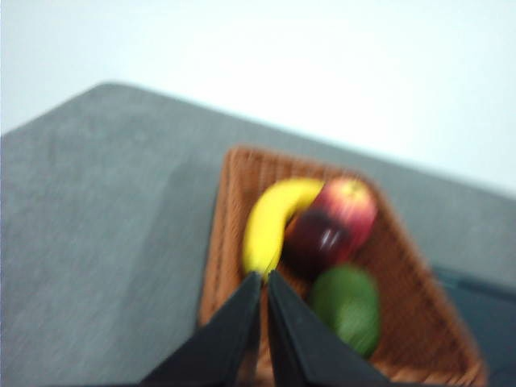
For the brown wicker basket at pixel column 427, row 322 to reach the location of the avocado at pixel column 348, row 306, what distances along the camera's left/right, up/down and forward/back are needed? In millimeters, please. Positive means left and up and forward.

(+70, +21, -30)

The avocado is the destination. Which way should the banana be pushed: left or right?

right

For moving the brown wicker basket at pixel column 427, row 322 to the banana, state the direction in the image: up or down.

up

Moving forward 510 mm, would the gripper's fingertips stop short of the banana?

no

